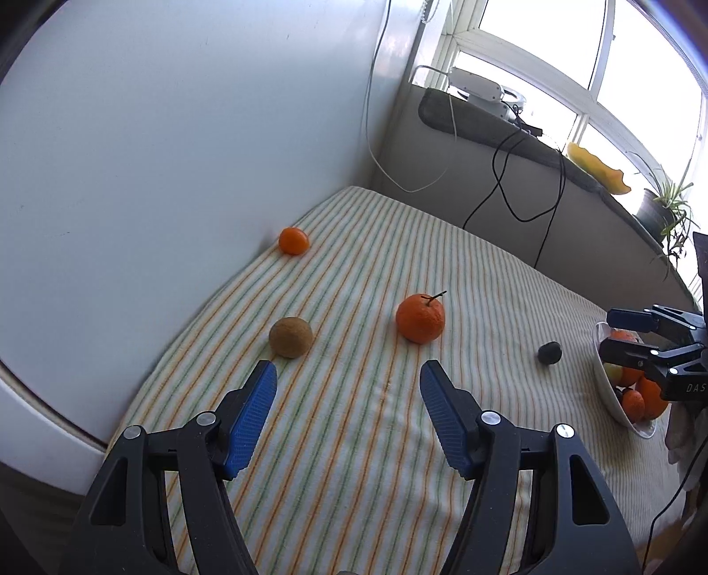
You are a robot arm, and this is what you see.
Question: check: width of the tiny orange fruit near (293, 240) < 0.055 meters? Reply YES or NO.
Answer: YES

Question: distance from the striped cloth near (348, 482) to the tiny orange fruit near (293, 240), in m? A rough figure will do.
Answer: Roughly 0.19 meters.

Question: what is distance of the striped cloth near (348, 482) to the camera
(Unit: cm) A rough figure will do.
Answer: Depth: 12 centimeters.

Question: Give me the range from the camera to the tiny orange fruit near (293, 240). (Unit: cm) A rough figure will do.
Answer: 23 centimeters, roughly.

